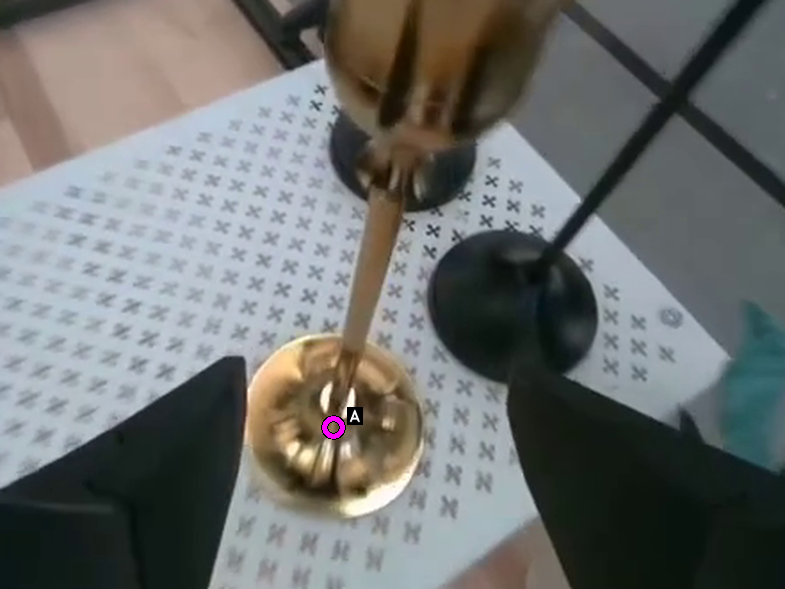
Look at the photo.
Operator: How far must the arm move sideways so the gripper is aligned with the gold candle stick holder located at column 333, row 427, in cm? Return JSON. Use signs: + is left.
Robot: {"left_cm": 0.8}
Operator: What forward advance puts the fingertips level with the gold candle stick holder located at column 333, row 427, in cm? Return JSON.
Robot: {"answer_cm": 7.2}
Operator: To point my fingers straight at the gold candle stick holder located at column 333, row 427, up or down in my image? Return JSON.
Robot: {"answer": "down"}
